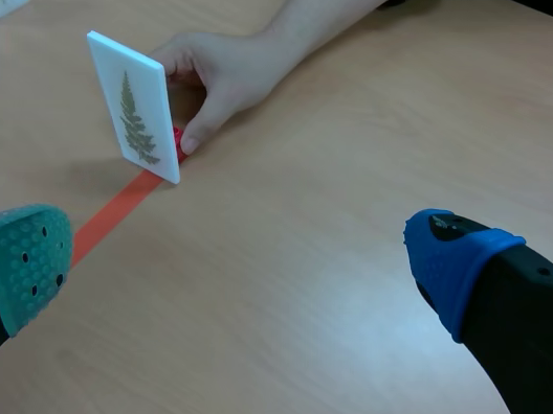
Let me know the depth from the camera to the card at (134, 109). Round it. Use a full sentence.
Measured from the camera, the card at (134, 109) is 29 cm away.

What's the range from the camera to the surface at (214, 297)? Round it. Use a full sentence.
The camera sees the surface at (214, 297) at a depth of 30 cm.

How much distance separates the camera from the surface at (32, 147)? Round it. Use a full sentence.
The z-distance from the camera to the surface at (32, 147) is 36 cm.

